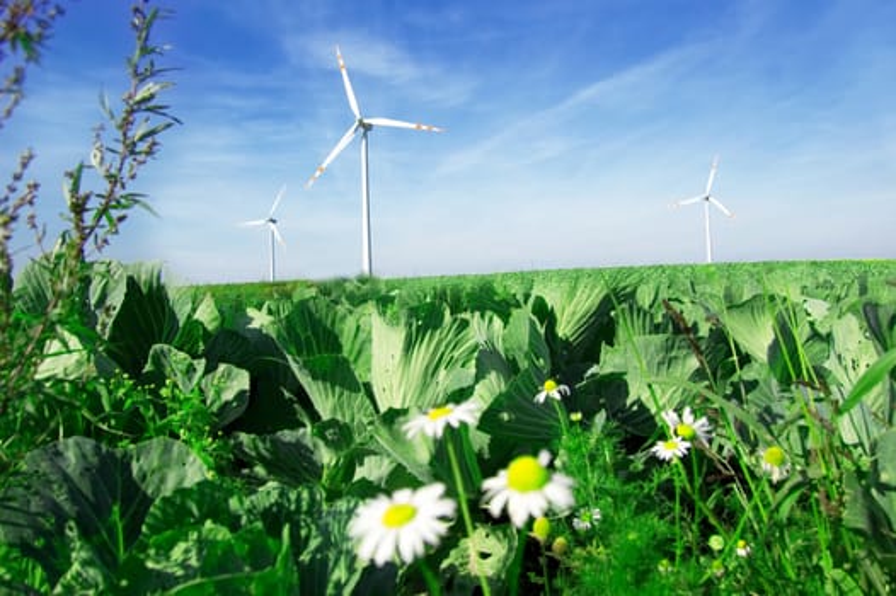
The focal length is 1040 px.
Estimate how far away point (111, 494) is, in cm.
190.1
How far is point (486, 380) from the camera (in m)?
2.236
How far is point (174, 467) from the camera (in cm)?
192.5
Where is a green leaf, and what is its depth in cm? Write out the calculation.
Location: (421, 360)
Endpoints: (370, 378), (476, 341)
Size in the image = √((476 - 370)² + (378 - 341)²) = 112 px
Physical size ≈ 24.7 cm
Depth = focal length · physical size / size in the image = 1040 · 24.7 / 112 = 229.4 cm
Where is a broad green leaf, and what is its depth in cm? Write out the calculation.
Location: (142, 317)
Endpoints: (126, 372), (157, 266)
Size in the image = √((157 - 126)² + (372 - 266)²) = 110 px
Physical size ≈ 27.3 cm
Depth = focal length · physical size / size in the image = 1040 · 27.3 / 110 = 258.1 cm
